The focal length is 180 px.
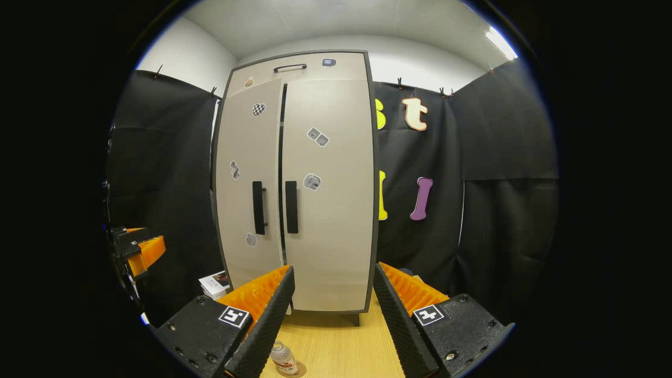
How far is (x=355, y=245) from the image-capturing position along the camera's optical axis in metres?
0.474

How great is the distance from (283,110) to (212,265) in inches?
50.53

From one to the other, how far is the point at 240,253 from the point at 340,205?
36.4 centimetres

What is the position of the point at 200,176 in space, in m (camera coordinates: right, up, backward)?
(-0.959, 0.129, -1.010)

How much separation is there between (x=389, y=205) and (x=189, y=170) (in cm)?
137.0

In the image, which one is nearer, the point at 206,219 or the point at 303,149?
the point at 303,149

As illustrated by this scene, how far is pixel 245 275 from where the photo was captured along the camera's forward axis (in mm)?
486

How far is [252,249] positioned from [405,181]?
941 millimetres

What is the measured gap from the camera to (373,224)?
0.481 meters

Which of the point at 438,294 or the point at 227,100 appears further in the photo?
the point at 227,100

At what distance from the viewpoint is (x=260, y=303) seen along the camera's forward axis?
0.080 m

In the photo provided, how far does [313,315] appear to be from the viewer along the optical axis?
55.7cm

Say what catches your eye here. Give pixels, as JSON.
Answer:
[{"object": "clear plastic bottle", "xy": [284, 357]}]

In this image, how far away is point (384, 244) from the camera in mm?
1077

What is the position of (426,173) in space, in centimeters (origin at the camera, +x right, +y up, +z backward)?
(58.7, 12.5, -106.7)

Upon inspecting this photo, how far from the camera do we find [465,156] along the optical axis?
3.326 ft

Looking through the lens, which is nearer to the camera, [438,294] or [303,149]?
[438,294]

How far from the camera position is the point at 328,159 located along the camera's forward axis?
466 mm
